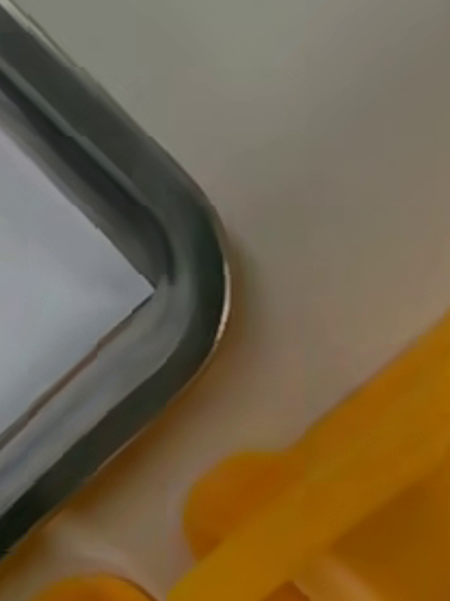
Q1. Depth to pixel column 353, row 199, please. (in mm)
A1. Close to 244 mm.

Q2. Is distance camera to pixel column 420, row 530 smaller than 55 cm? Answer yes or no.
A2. yes

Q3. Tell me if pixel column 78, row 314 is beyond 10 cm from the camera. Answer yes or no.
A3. yes

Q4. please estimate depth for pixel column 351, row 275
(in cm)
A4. 24.9 cm or so.

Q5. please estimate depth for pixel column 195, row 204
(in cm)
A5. Approximately 21.8 cm.

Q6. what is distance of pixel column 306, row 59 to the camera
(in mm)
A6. 235 mm from the camera.

